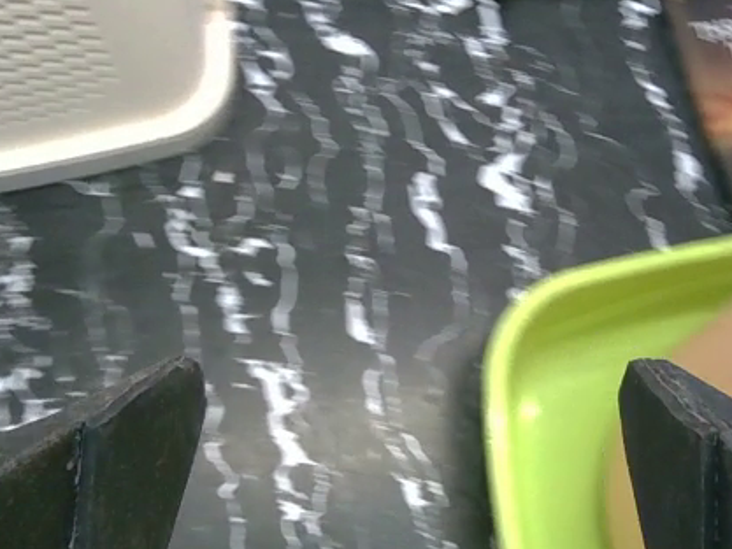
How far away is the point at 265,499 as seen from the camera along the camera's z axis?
41.4 cm

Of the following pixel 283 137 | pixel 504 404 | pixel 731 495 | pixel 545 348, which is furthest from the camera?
pixel 283 137

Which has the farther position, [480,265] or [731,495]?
[480,265]

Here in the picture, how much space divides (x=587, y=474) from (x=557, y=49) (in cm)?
28.5

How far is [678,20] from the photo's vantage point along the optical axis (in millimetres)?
516

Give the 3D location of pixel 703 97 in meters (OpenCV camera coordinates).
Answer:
(0.230, -0.121, 0.498)

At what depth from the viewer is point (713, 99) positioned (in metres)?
0.498

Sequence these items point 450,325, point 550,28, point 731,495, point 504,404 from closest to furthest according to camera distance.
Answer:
point 731,495 → point 504,404 → point 450,325 → point 550,28

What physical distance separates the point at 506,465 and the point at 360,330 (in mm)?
132

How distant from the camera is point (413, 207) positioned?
472 millimetres

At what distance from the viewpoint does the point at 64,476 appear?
0.320 ft

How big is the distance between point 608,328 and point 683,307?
0.045 m

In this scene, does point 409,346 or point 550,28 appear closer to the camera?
point 409,346

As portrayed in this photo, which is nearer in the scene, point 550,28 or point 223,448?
point 223,448

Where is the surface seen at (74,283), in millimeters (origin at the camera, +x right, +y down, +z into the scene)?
(-162, 5, 449)

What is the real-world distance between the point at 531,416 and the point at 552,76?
23.3cm

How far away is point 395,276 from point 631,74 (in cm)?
22.2

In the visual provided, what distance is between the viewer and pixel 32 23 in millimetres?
357

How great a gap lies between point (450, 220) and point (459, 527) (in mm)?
182

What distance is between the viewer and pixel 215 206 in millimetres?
467

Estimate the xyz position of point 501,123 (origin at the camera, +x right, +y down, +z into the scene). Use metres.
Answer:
(0.089, -0.099, 0.493)

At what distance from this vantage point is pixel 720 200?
48.2 centimetres

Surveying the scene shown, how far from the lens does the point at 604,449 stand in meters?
0.419
